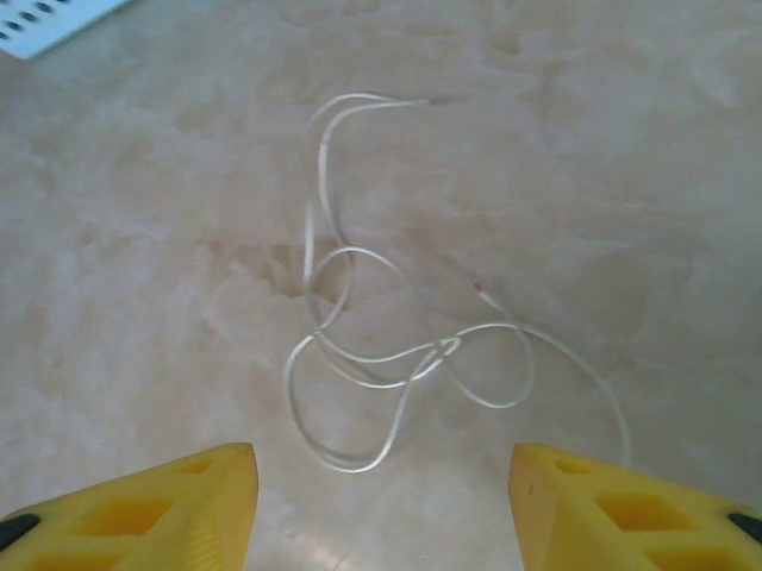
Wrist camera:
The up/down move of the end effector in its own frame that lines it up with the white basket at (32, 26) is 95 millimetres up.
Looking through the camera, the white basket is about 288 millimetres away.
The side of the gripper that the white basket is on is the left.
